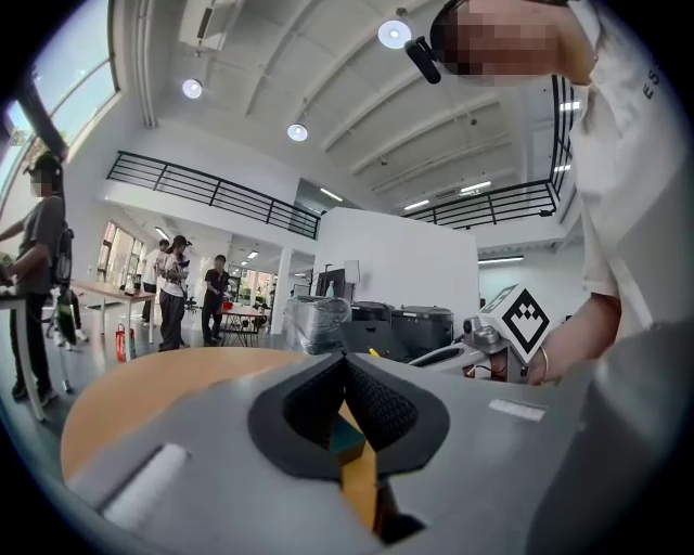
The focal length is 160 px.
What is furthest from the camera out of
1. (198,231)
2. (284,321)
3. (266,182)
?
(266,182)

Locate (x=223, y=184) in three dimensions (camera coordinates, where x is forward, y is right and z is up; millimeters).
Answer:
(3085, -2966, 2196)

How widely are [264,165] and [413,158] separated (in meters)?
4.781

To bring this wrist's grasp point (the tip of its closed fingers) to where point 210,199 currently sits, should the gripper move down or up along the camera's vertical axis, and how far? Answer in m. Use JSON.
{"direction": "up", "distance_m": 1.796}

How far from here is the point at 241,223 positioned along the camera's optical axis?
3372 millimetres

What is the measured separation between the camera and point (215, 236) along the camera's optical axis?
11.839 feet

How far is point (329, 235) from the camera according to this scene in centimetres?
420.5

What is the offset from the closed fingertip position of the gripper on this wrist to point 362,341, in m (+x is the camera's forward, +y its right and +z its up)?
(0.831, 0.084, -0.345)

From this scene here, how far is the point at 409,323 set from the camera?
137.2 centimetres

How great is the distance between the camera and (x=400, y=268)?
249.3cm

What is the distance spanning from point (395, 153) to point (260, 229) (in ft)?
15.922

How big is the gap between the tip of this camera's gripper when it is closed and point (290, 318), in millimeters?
1539

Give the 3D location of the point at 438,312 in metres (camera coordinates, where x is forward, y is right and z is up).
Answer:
(1.279, 0.781, -0.316)

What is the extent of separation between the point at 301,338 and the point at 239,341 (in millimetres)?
2305

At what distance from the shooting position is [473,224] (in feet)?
10.379

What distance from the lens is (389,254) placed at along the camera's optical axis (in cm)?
268.9

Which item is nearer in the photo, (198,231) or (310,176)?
(198,231)

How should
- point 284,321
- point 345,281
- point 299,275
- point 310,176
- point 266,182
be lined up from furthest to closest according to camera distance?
point 299,275, point 310,176, point 266,182, point 345,281, point 284,321

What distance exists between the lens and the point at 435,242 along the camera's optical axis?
6.984 feet

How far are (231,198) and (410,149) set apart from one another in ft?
17.884

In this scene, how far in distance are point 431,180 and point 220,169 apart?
6.813 metres

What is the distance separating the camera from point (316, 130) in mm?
4038

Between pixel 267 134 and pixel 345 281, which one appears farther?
pixel 267 134

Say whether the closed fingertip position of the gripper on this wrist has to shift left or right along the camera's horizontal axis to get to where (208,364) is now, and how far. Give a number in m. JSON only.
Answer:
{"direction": "left", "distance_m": 0.545}

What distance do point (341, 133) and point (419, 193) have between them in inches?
156.08

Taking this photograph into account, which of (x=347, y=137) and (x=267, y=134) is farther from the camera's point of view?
(x=347, y=137)

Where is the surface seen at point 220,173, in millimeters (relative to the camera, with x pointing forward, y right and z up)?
(3001, -3075, 2482)
